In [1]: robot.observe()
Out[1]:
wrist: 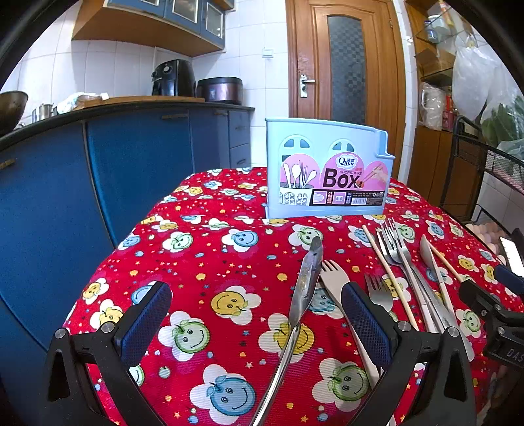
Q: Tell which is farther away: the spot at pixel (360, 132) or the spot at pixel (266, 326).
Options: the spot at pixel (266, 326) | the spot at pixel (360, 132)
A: the spot at pixel (360, 132)
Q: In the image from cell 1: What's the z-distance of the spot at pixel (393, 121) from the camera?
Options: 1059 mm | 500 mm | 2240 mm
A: 1059 mm
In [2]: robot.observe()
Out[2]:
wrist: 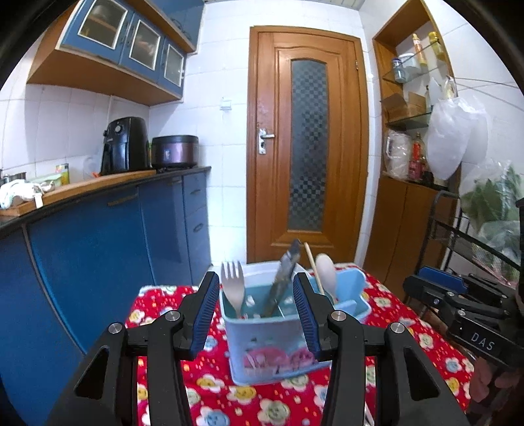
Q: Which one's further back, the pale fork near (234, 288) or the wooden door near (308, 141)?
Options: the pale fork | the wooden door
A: the wooden door
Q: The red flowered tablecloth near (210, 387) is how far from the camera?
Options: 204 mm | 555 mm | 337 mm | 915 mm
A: 204 mm
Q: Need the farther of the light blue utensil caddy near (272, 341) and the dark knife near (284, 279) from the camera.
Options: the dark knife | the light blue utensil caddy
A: the dark knife
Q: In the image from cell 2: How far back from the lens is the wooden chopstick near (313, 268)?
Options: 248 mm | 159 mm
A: 248 mm
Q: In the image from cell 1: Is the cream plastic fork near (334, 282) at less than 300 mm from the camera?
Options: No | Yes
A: Yes
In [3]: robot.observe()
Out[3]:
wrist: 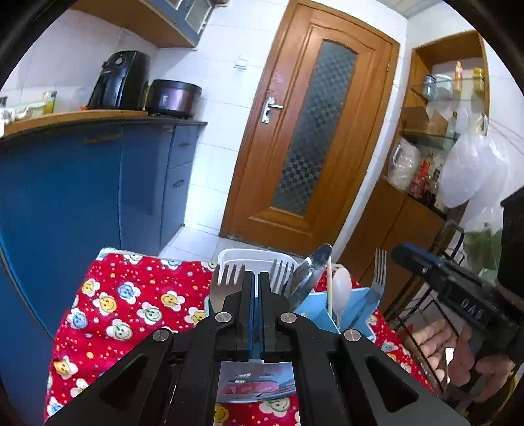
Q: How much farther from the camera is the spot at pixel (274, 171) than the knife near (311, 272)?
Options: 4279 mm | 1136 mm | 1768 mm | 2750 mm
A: 1136 mm
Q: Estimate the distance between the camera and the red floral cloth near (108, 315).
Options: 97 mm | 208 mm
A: 208 mm
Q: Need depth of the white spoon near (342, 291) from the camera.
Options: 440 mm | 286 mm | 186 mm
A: 186 mm
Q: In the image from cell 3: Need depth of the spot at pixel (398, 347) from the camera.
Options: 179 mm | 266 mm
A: 266 mm
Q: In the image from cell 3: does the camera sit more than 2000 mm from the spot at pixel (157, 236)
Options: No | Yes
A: No
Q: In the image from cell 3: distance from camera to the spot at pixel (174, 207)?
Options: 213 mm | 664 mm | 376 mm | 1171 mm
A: 1171 mm
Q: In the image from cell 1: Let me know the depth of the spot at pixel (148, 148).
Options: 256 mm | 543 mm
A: 543 mm
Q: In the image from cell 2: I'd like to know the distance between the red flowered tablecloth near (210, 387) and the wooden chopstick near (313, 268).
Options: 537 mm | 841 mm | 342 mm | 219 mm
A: 219 mm
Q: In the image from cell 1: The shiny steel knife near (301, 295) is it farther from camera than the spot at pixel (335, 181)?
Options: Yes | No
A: No
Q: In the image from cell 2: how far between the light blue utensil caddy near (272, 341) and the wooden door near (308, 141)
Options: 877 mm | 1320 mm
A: 1320 mm
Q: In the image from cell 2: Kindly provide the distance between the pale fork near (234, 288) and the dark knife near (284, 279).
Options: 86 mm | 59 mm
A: 59 mm
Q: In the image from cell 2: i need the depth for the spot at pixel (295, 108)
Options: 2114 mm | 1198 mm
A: 1198 mm
